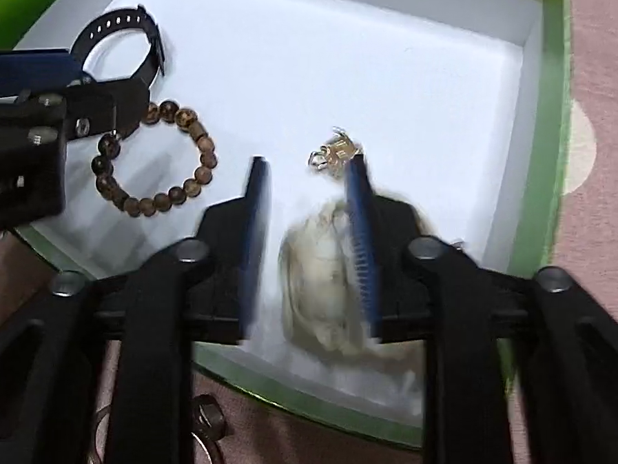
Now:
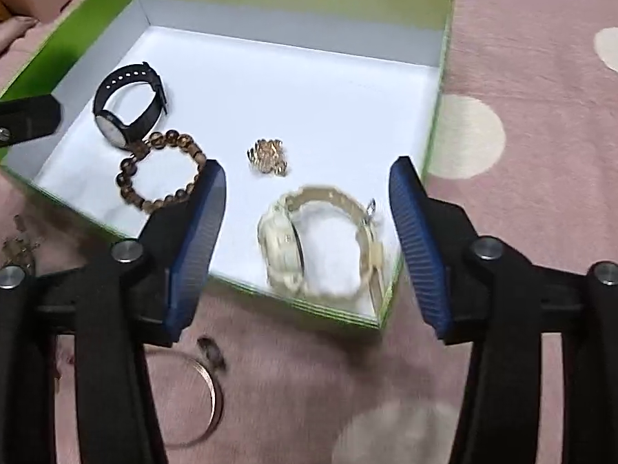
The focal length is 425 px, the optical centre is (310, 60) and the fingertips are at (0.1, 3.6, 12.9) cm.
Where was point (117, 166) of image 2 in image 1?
[96, 146]
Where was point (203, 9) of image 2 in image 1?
out of view
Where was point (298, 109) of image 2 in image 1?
[344, 84]
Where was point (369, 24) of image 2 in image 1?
out of view
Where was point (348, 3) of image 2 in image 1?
out of view
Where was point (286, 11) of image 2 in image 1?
out of view
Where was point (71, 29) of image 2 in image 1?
out of view
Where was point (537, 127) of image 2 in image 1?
out of view
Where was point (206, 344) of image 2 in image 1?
[206, 404]
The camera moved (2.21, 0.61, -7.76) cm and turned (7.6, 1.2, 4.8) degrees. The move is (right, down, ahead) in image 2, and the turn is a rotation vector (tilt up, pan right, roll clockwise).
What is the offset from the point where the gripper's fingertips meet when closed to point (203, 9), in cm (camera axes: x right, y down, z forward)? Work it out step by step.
In image 1: out of view, so can't triangulate
Estimated depth ≈ 34.5 cm
Right of the camera ≈ -8.9 cm
Down from the camera ≈ -4.3 cm
Offset = (right, down, depth) - fingertips = (-8.9, -4.3, 34.5) - (0.1, 3.6, 12.9) = (-9.0, -7.9, 21.6) cm
Is that point where the fingertips would close? no
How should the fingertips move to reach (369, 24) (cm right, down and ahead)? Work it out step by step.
In image 1: out of view, so can't triangulate
Estimated depth ≈ 29.8 cm
Right of the camera = (x - centre x) × depth / focal length = (369 - 310) × 29.8 / 425 = 4.1 cm
Down from the camera = (y - centre y) × depth / focal length = (24 - 60) × 29.8 / 425 = -2.5 cm
Offset = (right, down, depth) - fingertips = (4.1, -2.5, 29.8) - (0.1, 3.6, 12.9) = (4.0, -6.1, 16.9) cm
Is that point where the fingertips would close? no
